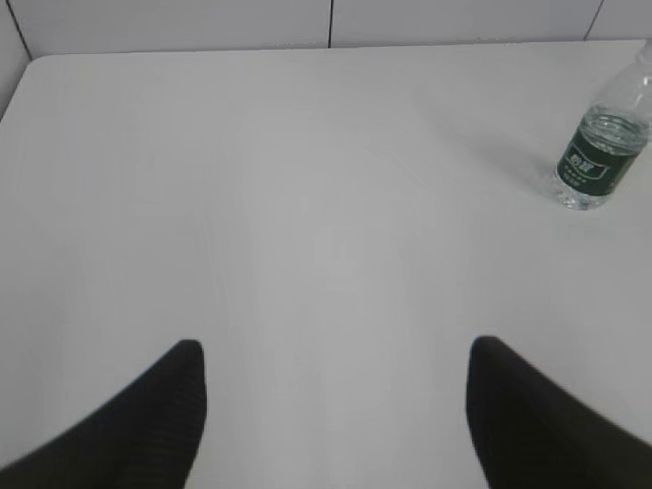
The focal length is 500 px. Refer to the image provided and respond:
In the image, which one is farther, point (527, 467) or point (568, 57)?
point (568, 57)

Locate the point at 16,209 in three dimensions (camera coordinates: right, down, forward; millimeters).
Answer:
(-298, -18, 488)

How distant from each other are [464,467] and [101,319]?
300 millimetres

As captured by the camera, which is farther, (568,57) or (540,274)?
(568,57)

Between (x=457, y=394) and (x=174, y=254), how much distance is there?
0.892ft

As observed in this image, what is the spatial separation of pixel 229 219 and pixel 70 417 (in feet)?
0.701

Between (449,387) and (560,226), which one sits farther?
(560,226)

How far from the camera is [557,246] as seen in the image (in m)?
0.492

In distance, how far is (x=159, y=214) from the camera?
49.2 cm

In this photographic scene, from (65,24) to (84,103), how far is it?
0.382ft

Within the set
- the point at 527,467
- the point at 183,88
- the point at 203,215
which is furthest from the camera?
the point at 183,88

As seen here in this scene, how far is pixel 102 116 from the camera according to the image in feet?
1.940

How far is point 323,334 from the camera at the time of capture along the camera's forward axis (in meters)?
0.413

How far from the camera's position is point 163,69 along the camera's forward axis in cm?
66.4

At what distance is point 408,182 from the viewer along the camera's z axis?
54.3 cm

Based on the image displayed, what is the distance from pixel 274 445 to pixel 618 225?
40.3 centimetres

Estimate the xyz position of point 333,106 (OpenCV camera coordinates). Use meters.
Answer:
(0.010, -0.152, 0.629)

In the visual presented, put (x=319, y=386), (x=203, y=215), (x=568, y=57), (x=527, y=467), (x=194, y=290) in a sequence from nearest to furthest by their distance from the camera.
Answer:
(x=527, y=467) → (x=319, y=386) → (x=194, y=290) → (x=203, y=215) → (x=568, y=57)

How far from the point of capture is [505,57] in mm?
724

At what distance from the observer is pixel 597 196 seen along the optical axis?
0.507m

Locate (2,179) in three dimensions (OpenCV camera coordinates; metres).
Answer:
(-0.329, -0.049, 0.515)

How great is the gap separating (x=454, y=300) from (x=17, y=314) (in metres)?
0.366

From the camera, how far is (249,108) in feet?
2.025
